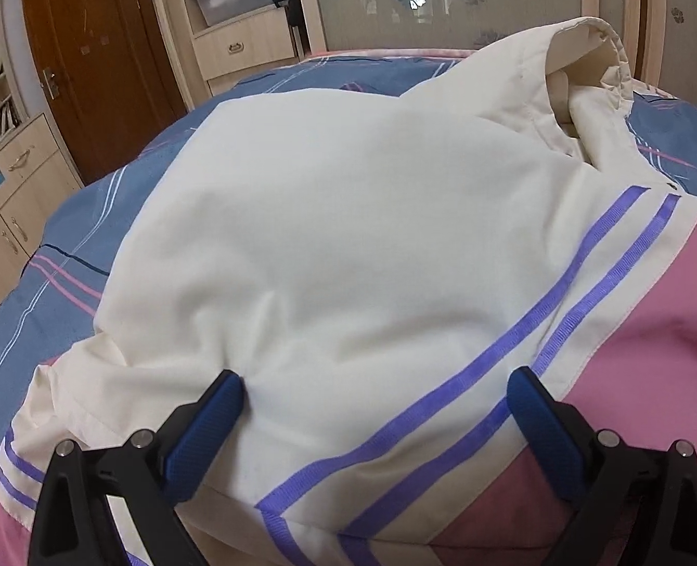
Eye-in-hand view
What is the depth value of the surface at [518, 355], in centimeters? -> Around 10.6 cm.
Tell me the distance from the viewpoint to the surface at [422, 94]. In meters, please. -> 0.209 m, roughly.
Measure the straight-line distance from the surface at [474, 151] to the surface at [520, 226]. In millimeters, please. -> approx 37 mm
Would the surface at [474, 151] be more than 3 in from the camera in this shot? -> yes
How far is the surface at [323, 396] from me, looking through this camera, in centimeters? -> That's 10.4 cm.
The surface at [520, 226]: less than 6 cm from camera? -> no
